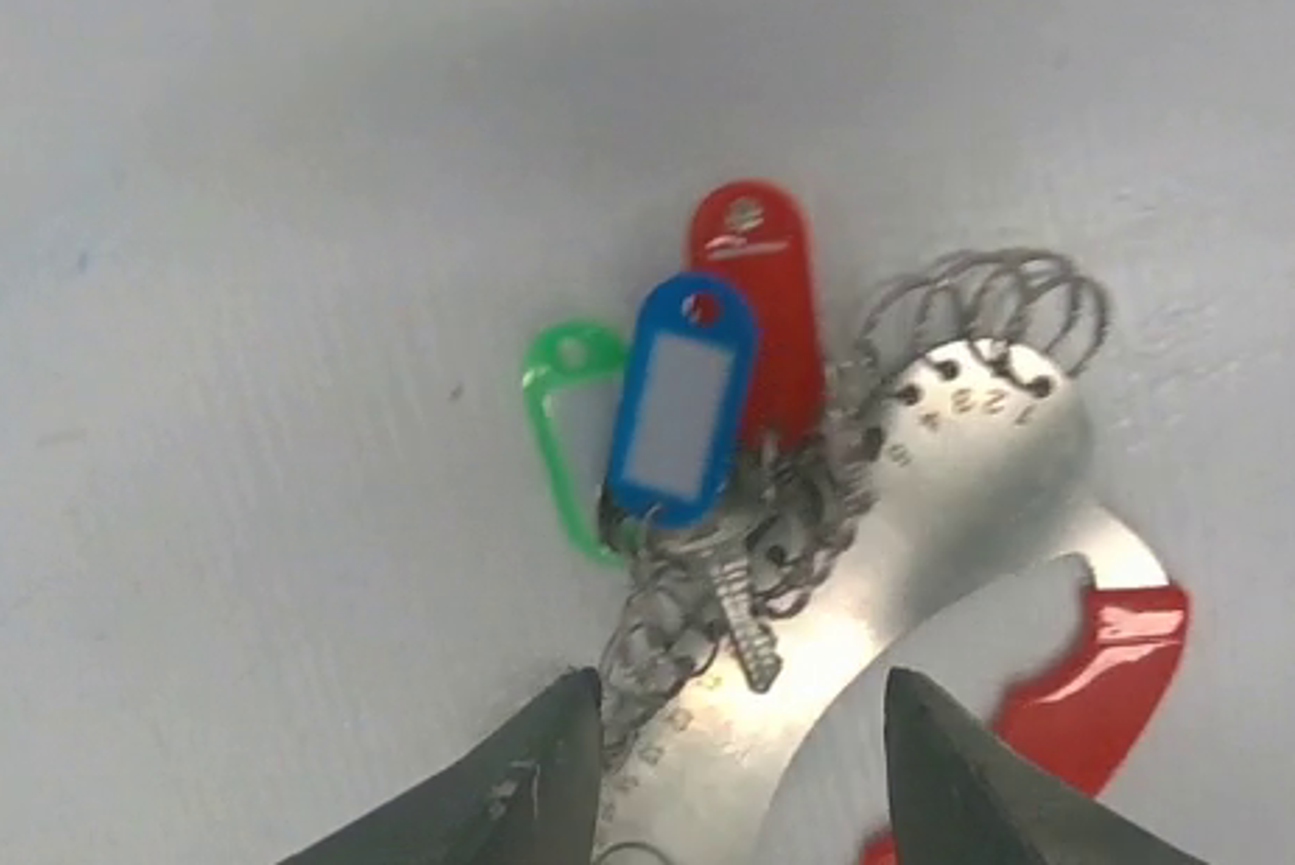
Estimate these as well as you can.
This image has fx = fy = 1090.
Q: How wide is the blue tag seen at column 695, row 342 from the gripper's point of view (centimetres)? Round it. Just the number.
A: 2
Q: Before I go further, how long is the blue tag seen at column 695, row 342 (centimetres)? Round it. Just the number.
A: 5
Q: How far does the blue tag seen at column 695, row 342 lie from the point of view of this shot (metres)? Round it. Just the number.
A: 0.19
